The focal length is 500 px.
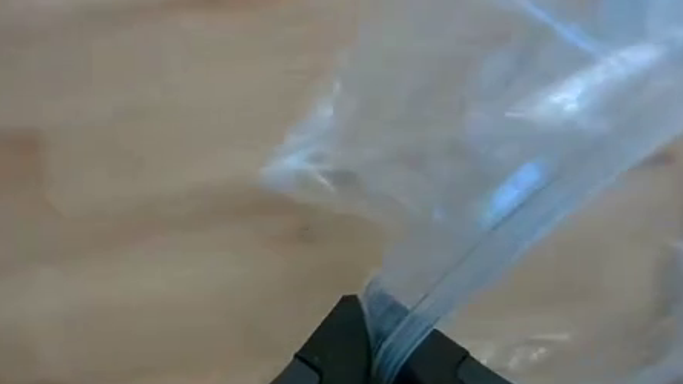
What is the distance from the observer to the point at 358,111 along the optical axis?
0.23 meters

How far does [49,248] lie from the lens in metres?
0.22

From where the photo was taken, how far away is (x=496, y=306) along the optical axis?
0.23 m

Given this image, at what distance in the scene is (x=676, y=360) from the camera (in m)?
0.24

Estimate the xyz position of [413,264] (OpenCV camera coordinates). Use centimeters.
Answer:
(3.3, 3.4, 23.1)

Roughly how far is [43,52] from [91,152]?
5.0cm

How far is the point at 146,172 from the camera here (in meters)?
0.22

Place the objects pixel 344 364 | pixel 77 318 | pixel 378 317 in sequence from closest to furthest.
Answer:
pixel 344 364
pixel 378 317
pixel 77 318

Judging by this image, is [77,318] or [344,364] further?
[77,318]

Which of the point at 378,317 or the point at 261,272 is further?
the point at 261,272

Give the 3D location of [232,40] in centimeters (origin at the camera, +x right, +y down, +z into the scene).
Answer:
(-5.0, -6.8, 22.7)

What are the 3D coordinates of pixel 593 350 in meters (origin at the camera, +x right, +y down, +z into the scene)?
(0.119, 0.076, 0.237)

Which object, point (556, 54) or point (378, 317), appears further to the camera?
point (556, 54)

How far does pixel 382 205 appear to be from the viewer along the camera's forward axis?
230 millimetres

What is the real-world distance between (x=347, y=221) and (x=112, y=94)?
0.399 feet

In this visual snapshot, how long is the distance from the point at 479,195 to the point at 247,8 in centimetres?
13.6

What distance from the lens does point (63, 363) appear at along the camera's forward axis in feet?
0.72

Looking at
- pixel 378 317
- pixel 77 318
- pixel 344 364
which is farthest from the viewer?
pixel 77 318

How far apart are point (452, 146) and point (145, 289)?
0.513 ft

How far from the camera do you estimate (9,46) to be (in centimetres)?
22.0

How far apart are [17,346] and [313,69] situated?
7.42 inches

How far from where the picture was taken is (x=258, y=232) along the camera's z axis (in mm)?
226

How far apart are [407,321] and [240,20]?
181mm
